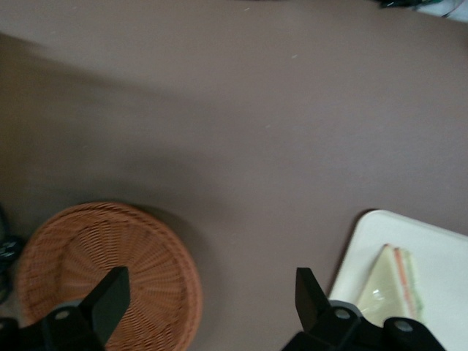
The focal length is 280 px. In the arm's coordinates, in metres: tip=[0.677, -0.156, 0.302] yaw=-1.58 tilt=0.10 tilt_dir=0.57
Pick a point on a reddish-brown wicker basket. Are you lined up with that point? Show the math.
Reddish-brown wicker basket: pixel (91, 238)
Going straight down, the gripper lands at: (238, 196)
Gap right in the picture ≈ -0.242 m
Gap up in the picture ≈ -0.066 m
Picture right, in the arm's axes = (cos(yaw), sin(yaw)) = (cos(-1.58), sin(-1.58)) = (-0.009, -1.000)
Picture up, in the arm's axes = (-sin(yaw), cos(yaw)) = (1.000, -0.009)
Move = gap right * picture right + gap up * picture up = -0.242 * (-0.009, -1.000) + (-0.066) * (1.000, -0.009) = (-0.064, 0.243) m
Target = tip + move = (0.677, -0.156) + (-0.064, 0.243) = (0.613, 0.087) m
Distance to move = sqrt((-0.064)^2 + 0.243^2) = 0.251 m
Lined up (within 0.02 m)? 0.251 >= 0.02, so no
